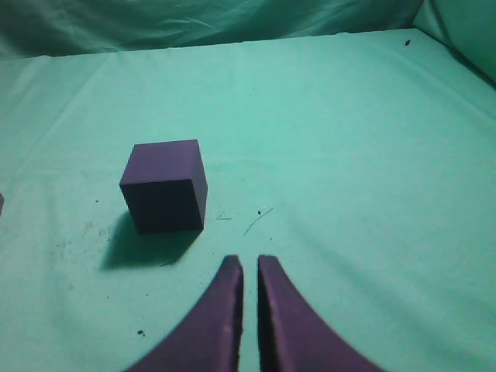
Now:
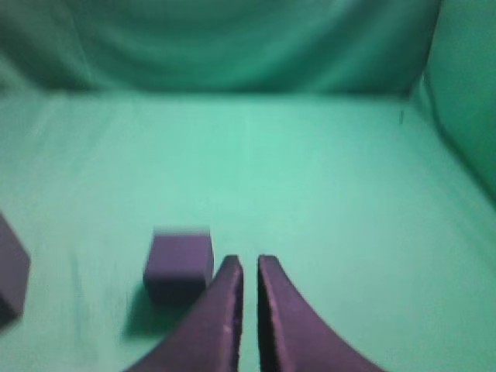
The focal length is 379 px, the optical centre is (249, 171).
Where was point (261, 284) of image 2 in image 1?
on the gripper
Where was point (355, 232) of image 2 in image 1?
[368, 147]
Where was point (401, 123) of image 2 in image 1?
[408, 49]
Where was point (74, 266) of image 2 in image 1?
[49, 205]
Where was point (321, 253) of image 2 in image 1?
[330, 169]
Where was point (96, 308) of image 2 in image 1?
[73, 242]
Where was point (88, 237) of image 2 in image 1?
[66, 178]
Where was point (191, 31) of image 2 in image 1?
out of view
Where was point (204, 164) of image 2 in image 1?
[194, 104]
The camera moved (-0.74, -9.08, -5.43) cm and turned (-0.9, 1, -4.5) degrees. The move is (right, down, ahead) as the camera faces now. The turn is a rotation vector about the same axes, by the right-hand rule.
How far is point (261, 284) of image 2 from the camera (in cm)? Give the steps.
Same point in image 1: it moves with the camera, so can't triangulate
Depth by eye ≈ 9.6 cm
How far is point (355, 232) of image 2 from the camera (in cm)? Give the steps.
Same point in image 1: (368, 147)
Lens distortion: small
Without the rotation = (368, 147) rotated by (0.9, -1, 4.5) degrees = (363, 150)
Shift in y = 150 - 232 = -82 px
Pixels from centre = 150 - 171 = -21 px
Depth = (focal length * move down - pixels from centre * move ahead) / shift = (379 * (-9.08) - (-21) * (-5.43)) / (-82) = (-3441.32 - 114.03) / (-82) = -3555.35 / (-82) = 43.4 cm
